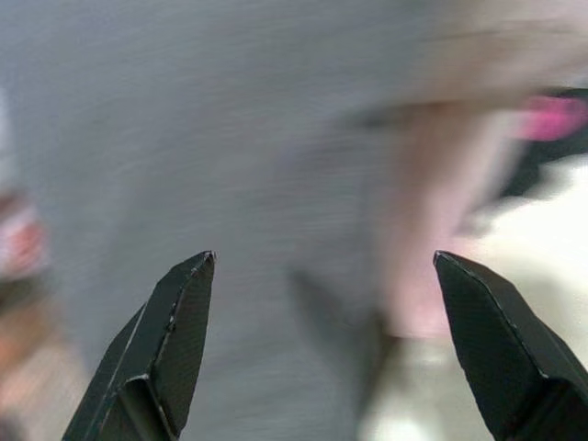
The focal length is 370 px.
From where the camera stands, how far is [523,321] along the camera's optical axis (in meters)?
0.08

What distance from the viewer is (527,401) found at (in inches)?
2.71

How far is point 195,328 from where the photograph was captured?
0.09 metres

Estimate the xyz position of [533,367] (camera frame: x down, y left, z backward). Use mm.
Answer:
(27, -43, -67)

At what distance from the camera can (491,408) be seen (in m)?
0.08

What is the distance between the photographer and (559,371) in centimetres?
6.5

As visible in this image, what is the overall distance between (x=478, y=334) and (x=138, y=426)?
7.4 cm

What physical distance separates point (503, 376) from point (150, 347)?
0.07m

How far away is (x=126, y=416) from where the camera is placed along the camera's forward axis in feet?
0.21

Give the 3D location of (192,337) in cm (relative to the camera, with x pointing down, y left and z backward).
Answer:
(2.8, 2.3, -8.7)

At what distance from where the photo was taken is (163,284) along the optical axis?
0.286 ft

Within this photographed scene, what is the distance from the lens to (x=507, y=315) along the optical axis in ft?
0.25

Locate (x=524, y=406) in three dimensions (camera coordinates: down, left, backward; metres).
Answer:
(0.036, -0.043, -0.070)

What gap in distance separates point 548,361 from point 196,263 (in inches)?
3.09

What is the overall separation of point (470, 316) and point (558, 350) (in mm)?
22

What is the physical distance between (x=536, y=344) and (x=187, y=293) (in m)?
0.07

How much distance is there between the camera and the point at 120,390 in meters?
0.07
